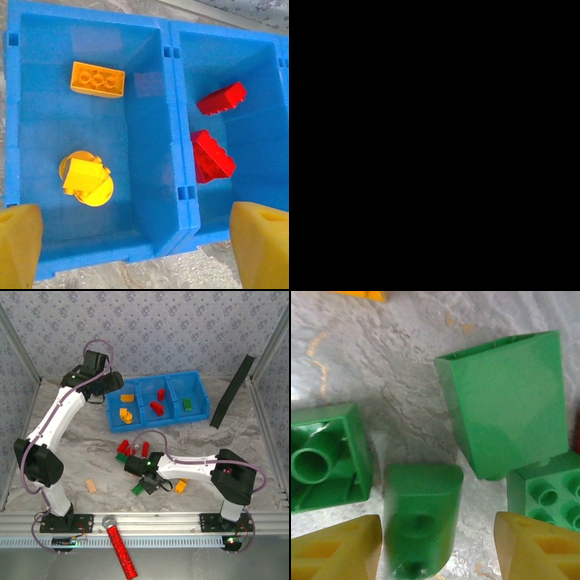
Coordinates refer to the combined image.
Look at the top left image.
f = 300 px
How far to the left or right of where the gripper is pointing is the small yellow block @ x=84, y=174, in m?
left: 0.048 m
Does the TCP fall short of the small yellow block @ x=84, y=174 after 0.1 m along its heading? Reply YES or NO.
YES
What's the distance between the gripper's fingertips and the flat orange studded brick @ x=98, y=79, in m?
0.281 m
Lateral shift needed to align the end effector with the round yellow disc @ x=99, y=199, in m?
left: 0.036 m
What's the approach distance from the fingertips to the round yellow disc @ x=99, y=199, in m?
0.172 m
